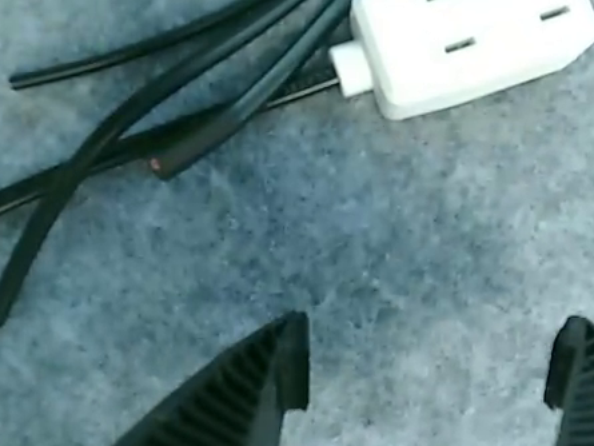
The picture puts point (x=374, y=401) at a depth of 14.0 cm.
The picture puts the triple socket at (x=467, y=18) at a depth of 12.7 cm.
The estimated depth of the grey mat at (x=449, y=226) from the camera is 14.3 cm.
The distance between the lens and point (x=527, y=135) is 14.6 cm.
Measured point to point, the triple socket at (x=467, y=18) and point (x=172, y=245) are 8.3 cm apart.
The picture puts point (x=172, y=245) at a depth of 14.3 cm.
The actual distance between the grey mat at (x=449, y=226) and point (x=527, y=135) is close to 3.1 cm.
